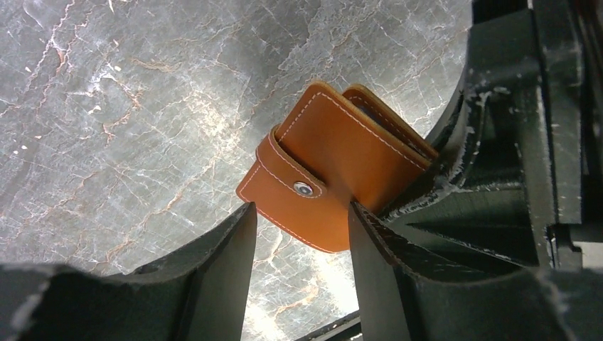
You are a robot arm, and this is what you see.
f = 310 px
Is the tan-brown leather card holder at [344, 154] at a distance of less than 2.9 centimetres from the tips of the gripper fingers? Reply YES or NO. NO.
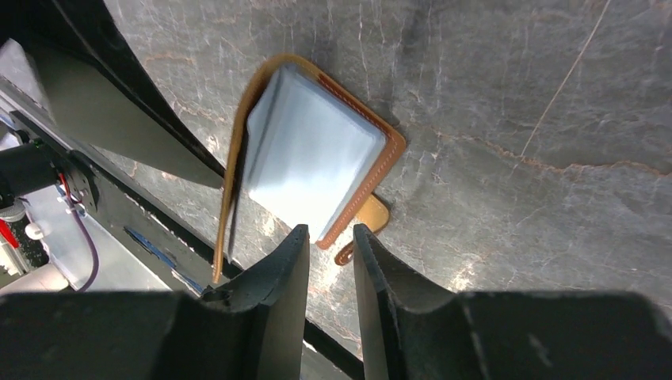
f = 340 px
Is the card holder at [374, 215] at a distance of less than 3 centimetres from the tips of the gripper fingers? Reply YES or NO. NO.
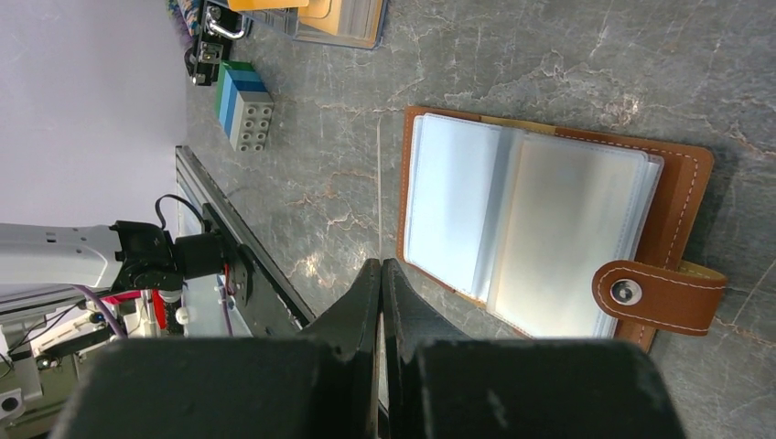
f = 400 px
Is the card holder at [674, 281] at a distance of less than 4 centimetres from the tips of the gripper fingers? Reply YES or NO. NO.
